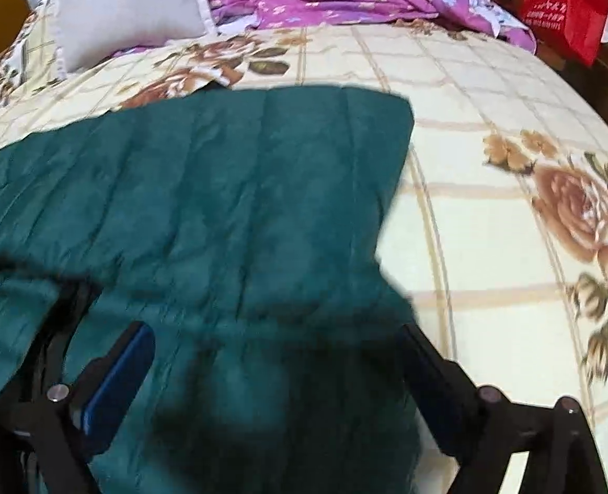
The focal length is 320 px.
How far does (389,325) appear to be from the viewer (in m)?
0.151

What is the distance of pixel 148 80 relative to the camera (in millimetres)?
414

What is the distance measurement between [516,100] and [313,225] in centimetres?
38.7

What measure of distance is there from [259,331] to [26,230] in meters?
0.161

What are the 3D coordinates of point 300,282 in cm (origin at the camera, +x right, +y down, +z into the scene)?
(-0.1, 1.6, 14.5)

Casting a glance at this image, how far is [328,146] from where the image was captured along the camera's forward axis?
18.0cm

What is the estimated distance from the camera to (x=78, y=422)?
56 mm

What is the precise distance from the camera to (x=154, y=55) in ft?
1.602

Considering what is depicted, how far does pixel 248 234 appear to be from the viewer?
0.155 m

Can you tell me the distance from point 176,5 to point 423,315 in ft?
2.524

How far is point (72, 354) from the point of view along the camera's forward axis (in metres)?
0.147

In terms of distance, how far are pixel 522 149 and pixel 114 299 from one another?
0.390 meters

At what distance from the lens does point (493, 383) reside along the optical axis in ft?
0.507

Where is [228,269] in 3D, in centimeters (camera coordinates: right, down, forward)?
(-3.5, 1.1, 14.7)

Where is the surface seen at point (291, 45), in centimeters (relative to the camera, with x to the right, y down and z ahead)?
(-1.2, -32.4, 44.2)

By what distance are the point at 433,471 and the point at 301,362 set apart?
0.099 meters

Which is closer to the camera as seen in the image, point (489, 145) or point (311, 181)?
point (311, 181)

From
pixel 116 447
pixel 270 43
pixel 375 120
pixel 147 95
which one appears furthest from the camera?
pixel 270 43

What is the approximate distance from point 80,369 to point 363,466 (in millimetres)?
160

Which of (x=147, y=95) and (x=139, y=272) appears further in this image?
(x=147, y=95)

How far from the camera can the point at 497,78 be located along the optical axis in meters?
0.370

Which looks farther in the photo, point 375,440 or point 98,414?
point 375,440

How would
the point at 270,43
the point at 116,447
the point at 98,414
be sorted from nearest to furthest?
the point at 98,414, the point at 116,447, the point at 270,43
